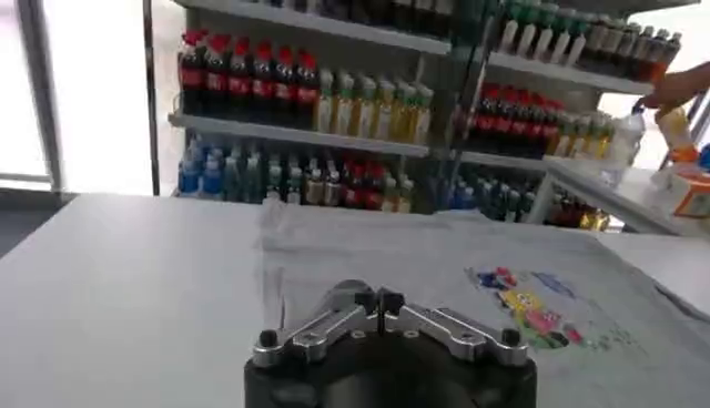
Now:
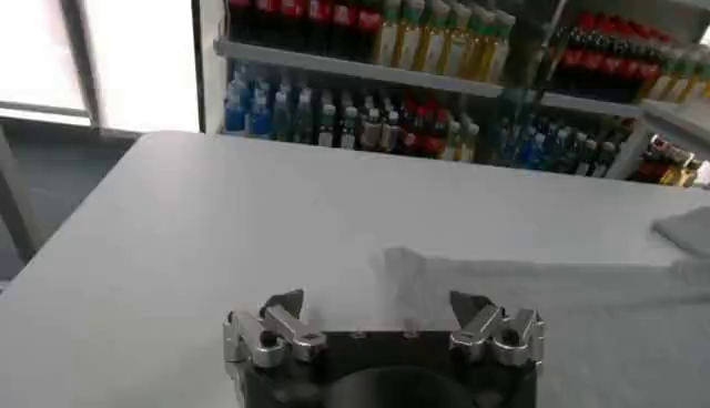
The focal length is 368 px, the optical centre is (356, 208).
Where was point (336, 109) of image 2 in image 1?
[282, 170]
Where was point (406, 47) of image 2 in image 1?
[341, 116]
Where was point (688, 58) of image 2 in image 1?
[580, 121]
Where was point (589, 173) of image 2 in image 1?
[517, 219]
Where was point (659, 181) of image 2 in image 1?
[577, 225]
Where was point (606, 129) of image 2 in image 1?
[530, 181]
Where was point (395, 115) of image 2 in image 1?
[336, 174]
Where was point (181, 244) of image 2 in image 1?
[94, 274]
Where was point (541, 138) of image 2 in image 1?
[470, 190]
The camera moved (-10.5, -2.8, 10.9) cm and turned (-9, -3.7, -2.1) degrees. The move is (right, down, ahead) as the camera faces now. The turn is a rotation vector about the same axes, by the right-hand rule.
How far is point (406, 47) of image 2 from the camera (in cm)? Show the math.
Same point in image 1: (341, 116)
Lens distortion: small
Without the rotation = (341, 116) rotated by (9, 3.7, 2.1) degrees = (369, 51)
Disparity in x = 369 − 406 = -37 px
Pixels from centre = 369 − 356 = 13 px
Depth = (focal length × move right − pixels from centre × move ahead) / disparity = (368 × (-10.5) − 13 × 10.9) / (-37) = (-3864 − 141.7) / (-37) = -4005.7 / (-37) = 108.3 cm
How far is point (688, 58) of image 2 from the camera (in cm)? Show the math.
Same point in image 1: (580, 121)
Lens distortion: small
Without the rotation = (580, 121) rotated by (9, 3.7, 2.1) degrees = (631, 61)
Disparity in x = 631 − 688 = -57 px
Pixels from centre = 631 − 356 = 275 px
Depth = (focal length × move right − pixels from centre × move ahead) / disparity = (368 × (-10.5) − 275 × 10.9) / (-57) = (-3864 − 2997.5) / (-57) = -6861.5 / (-57) = 120.4 cm
